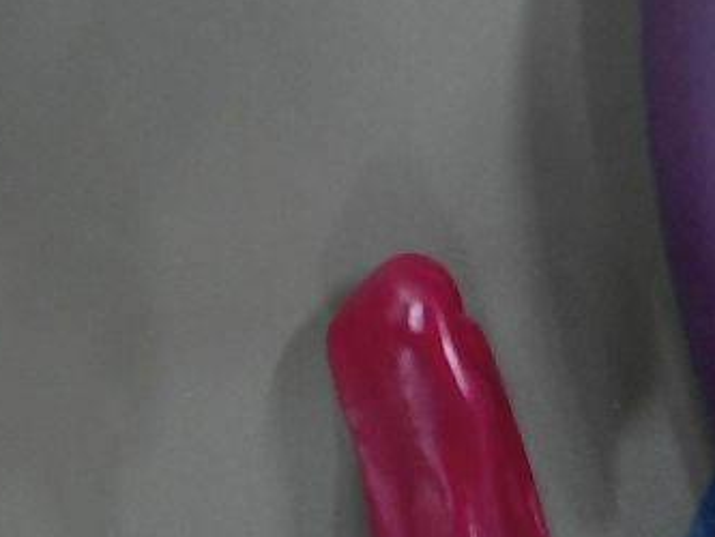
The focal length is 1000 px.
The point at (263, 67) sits 7.5 inches from the camera.
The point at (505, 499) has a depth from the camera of 7.2 inches.
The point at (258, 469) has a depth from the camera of 7.8 inches.
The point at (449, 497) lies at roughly 7.1 inches from the camera.
